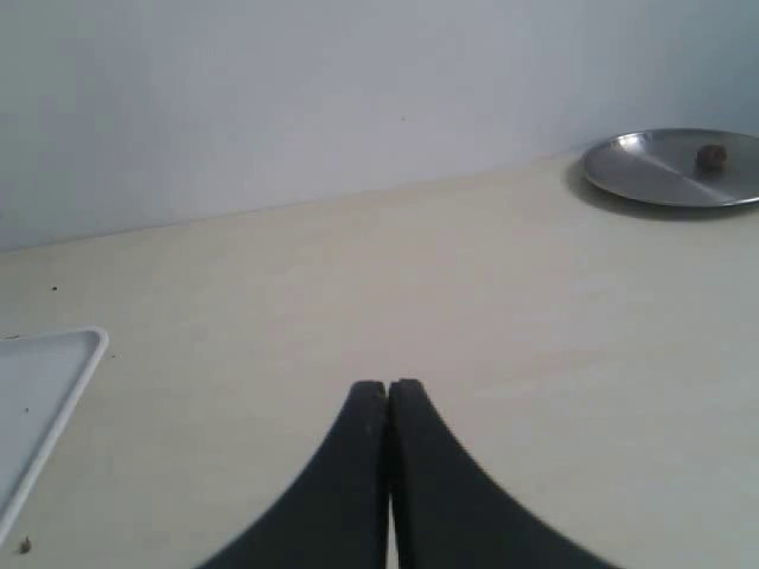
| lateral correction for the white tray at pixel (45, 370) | Left. |
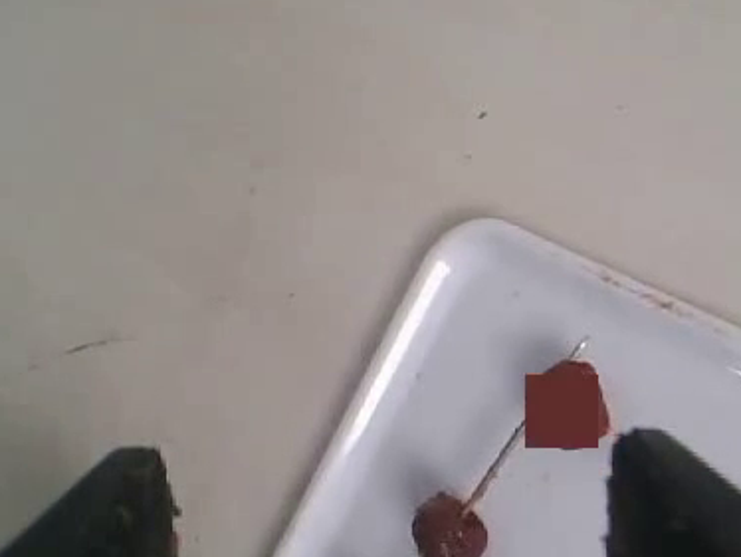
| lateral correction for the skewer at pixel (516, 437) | Right. |
